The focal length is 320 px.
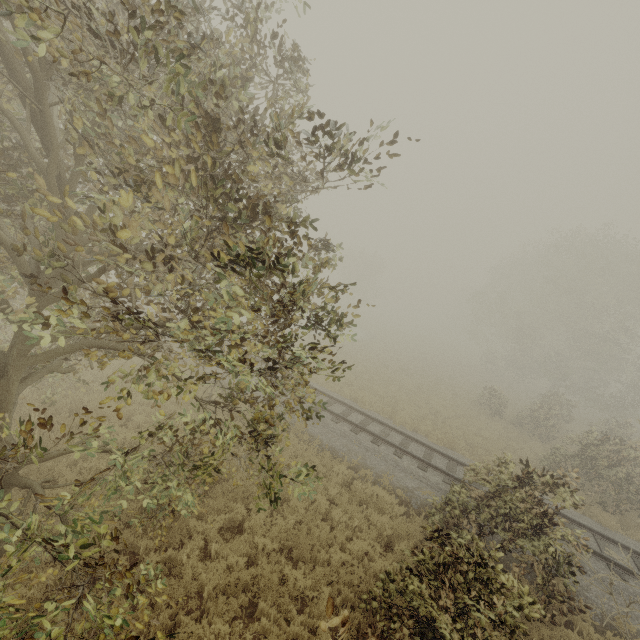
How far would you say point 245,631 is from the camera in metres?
6.09

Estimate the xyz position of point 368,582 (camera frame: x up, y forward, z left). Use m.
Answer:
(-6.11, 7.45, -1.13)

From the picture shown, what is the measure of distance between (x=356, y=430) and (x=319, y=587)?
709 centimetres

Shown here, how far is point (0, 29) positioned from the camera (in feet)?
12.6

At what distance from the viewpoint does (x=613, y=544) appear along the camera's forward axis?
1121 cm

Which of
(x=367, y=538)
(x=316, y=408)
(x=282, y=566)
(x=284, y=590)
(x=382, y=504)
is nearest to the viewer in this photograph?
(x=284, y=590)

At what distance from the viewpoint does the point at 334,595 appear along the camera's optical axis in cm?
703

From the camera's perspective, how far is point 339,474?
11.2 metres

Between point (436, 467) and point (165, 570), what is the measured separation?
976 centimetres

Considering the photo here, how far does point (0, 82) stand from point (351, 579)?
12165mm

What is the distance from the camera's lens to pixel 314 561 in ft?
25.9

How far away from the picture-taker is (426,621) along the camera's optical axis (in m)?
6.25

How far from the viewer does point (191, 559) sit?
677cm

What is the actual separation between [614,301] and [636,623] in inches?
1028

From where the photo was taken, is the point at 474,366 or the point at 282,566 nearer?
the point at 282,566

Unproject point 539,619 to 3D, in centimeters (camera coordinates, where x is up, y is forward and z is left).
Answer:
(-763, 815, -559)

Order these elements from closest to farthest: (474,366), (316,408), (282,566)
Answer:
(282,566) → (316,408) → (474,366)

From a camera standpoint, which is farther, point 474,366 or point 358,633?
point 474,366

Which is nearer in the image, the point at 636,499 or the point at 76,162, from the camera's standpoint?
the point at 76,162

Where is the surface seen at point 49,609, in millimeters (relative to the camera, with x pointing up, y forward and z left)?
(-2813, 3109, 2628)

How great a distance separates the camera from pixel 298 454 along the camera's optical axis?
1170cm
